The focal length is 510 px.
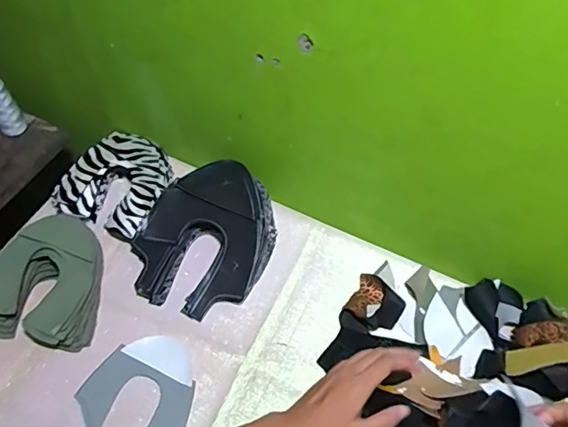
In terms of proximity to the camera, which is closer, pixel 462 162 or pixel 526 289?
pixel 462 162

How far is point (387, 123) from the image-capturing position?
69.4cm

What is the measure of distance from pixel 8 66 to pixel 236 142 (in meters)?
0.585

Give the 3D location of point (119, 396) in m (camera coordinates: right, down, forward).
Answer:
(-0.226, 0.250, 0.693)

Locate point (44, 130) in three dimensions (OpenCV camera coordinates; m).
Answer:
(-0.464, -0.161, 0.980)

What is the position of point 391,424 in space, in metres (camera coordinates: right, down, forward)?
(0.103, 0.202, 0.487)

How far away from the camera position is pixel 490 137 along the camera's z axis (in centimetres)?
62.3

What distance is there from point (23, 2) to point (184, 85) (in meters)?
0.407

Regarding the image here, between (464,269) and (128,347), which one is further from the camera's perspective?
(464,269)

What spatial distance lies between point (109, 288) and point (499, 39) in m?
0.637

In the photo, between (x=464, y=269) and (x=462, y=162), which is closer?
(x=462, y=162)

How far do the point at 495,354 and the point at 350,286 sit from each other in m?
0.231

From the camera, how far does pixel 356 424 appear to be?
481 mm

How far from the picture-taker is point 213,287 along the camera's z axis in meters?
0.769

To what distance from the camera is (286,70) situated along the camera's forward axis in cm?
66.7

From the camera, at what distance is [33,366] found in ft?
2.362

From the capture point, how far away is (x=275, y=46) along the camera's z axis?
2.124ft

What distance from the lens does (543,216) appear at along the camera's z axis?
655mm

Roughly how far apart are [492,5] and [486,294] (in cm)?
42.5

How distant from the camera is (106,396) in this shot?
2.279 ft

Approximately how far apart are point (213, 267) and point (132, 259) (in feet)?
0.451
